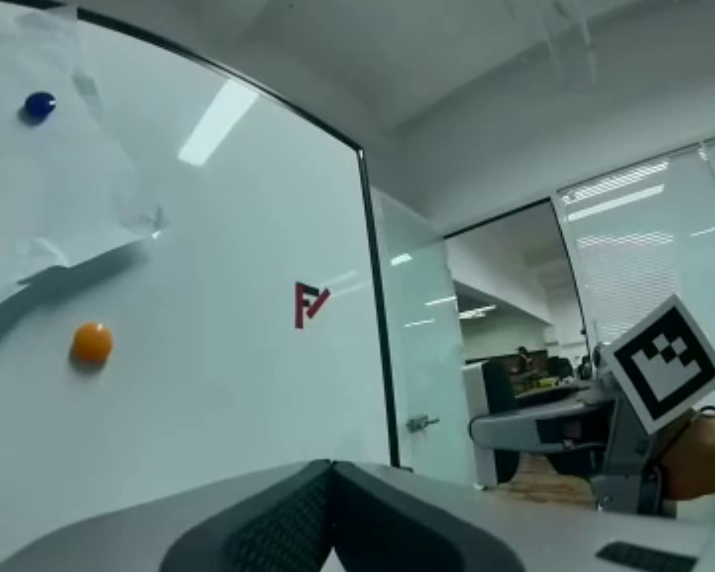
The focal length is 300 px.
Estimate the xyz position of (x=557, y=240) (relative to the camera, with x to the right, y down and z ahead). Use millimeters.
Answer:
(1540, -373, 2112)

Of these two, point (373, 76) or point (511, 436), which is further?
point (373, 76)

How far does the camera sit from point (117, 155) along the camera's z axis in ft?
0.720

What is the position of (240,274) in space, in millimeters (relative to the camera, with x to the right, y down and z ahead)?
(-122, -14, 300)

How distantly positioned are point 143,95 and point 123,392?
0.305 meters

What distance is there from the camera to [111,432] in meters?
0.170

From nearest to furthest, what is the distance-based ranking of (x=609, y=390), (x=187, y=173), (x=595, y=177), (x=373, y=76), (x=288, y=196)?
(x=609, y=390) → (x=187, y=173) → (x=288, y=196) → (x=595, y=177) → (x=373, y=76)

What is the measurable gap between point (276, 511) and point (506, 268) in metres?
2.798

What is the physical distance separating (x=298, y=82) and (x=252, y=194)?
2125 millimetres

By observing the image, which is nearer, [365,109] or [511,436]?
[511,436]

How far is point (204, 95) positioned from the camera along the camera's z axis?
0.316 meters

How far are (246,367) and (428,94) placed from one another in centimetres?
283.6

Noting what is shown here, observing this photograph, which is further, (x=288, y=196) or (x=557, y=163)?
(x=557, y=163)

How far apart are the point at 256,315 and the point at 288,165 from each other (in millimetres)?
222

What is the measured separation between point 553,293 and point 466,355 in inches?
35.81

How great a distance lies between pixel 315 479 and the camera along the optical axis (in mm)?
85

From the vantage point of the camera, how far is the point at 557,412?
191 millimetres

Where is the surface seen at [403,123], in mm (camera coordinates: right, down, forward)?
(445, -1552, 2711)

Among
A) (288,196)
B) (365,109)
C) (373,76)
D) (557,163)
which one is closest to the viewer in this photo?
(288,196)

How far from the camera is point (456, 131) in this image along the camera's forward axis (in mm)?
2482

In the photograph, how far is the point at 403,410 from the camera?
1.573 meters

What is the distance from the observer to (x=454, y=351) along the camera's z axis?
222.9 cm

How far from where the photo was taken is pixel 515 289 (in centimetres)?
247.5
